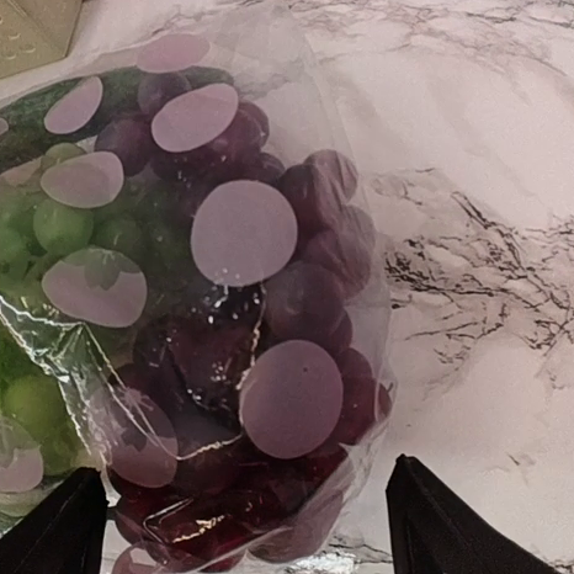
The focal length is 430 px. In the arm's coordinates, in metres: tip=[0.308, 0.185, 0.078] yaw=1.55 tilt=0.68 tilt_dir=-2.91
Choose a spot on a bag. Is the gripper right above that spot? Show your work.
Bag: at (120, 277)
Going straight down, the gripper lands at: (247, 487)
Gap right in the image ≈ -0.028 m
Gap up in the image ≈ 0.050 m
Image right, in the arm's axes = (cos(yaw), sin(yaw)) = (cos(1.55), sin(1.55)) = (0.021, 1.000)
Image up, in the arm's axes = (-sin(yaw), cos(yaw)) = (-1.000, 0.021)
Move = gap right * image right + gap up * image up = -0.028 * (0.021, 1.000) + 0.050 * (-1.000, 0.021) = (-0.051, -0.027) m
Goal = tip + move = (0.308, 0.185) + (-0.051, -0.027) = (0.257, 0.158) m
Distance to move = sqrt((-0.051)^2 + (-0.027)^2) = 0.058 m
Lined up (within 0.02 m)? 0.058 >= 0.02, so no
